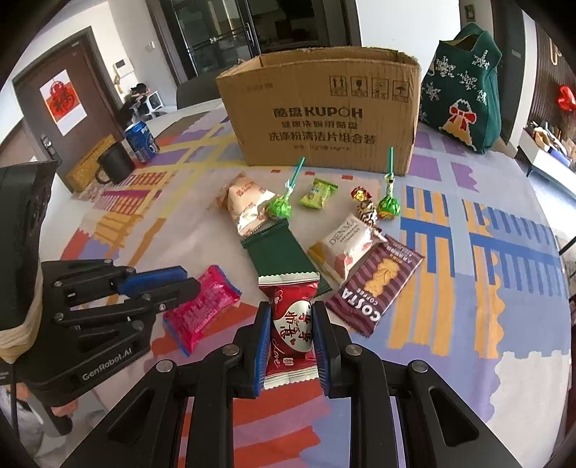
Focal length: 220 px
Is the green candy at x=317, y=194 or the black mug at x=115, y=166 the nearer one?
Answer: the green candy
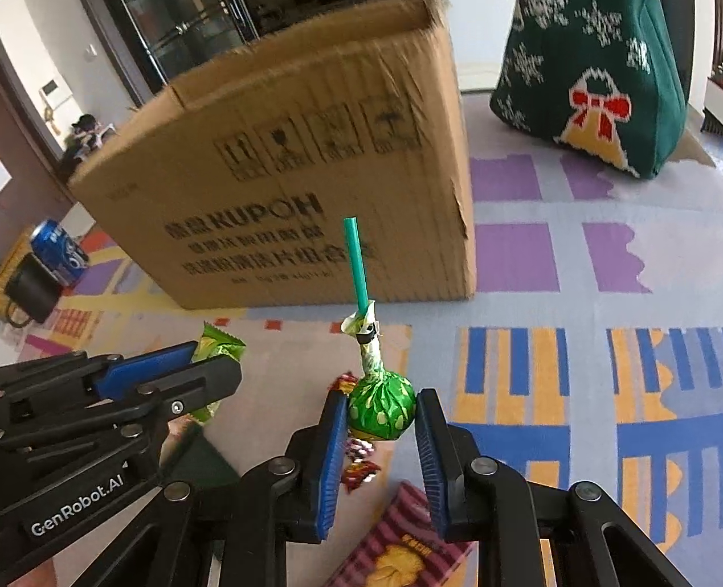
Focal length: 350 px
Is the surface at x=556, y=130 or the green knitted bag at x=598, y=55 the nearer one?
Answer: the green knitted bag at x=598, y=55
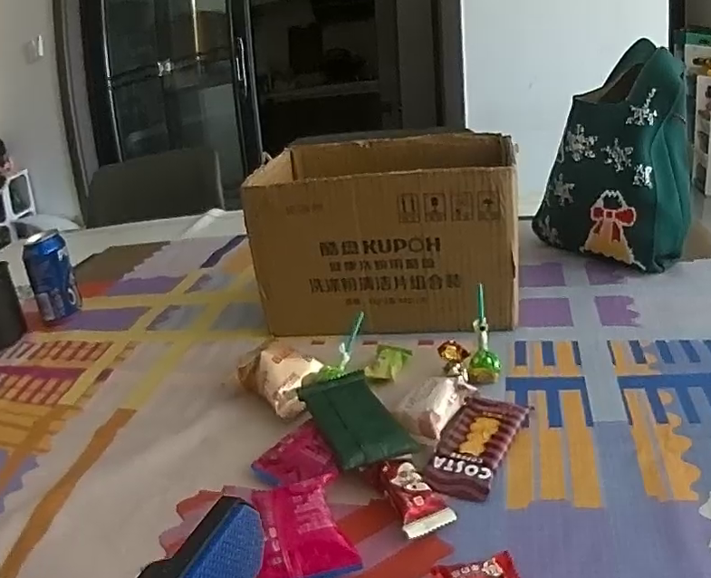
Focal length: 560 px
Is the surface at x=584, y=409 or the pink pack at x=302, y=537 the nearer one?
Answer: the pink pack at x=302, y=537
